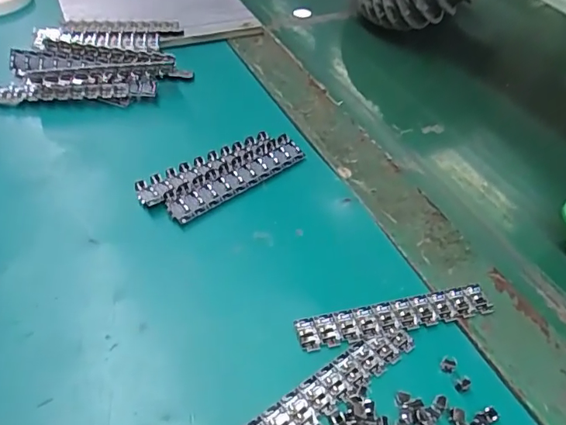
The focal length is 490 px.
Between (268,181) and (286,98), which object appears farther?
(286,98)

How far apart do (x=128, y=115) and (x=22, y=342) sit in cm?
20.7

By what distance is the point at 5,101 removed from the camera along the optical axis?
0.381m

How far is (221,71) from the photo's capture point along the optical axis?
1.498 ft

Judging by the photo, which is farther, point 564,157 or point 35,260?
point 564,157

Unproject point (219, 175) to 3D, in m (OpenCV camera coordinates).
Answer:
(-0.042, -0.024, 0.328)

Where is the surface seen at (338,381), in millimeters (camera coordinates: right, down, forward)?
(27, 81, 237)

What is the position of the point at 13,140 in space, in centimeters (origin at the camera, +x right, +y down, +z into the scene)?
(-19.7, -5.3, 36.3)

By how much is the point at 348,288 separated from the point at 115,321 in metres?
0.129

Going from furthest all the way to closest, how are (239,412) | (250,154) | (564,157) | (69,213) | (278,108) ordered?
(564,157) > (278,108) > (250,154) > (69,213) > (239,412)

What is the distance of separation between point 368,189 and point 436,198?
48 mm

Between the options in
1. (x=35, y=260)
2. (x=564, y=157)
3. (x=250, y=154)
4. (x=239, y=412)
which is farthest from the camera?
(x=564, y=157)

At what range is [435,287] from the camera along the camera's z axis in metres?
0.283

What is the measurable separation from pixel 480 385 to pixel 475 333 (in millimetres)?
30

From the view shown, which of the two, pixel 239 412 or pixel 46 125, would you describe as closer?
pixel 239 412

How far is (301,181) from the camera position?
342 mm

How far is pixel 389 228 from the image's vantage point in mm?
316

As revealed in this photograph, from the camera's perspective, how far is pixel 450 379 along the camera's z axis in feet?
0.792

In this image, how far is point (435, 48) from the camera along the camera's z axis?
559 millimetres

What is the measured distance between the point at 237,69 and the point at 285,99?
0.210 ft

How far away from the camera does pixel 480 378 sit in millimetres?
243

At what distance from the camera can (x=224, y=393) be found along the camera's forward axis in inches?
9.04

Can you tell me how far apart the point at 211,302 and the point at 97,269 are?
6.9 cm
